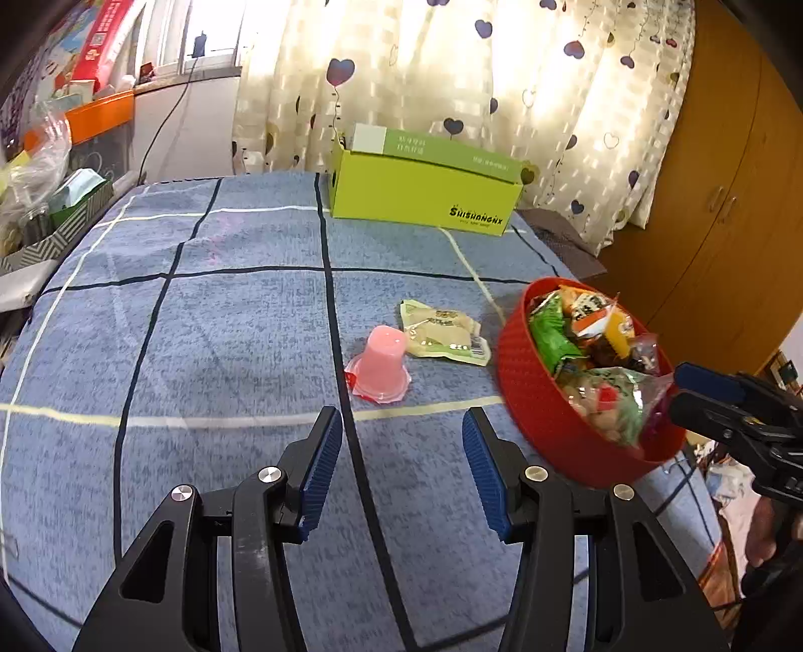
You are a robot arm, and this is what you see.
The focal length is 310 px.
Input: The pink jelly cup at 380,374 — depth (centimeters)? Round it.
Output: About 20 centimeters
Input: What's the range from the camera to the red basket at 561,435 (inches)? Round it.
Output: About 7 inches
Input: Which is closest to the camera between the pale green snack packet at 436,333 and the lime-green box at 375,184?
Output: The pale green snack packet
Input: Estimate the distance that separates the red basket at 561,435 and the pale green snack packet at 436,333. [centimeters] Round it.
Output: About 12 centimeters
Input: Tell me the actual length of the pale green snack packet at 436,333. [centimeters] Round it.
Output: About 7 centimeters
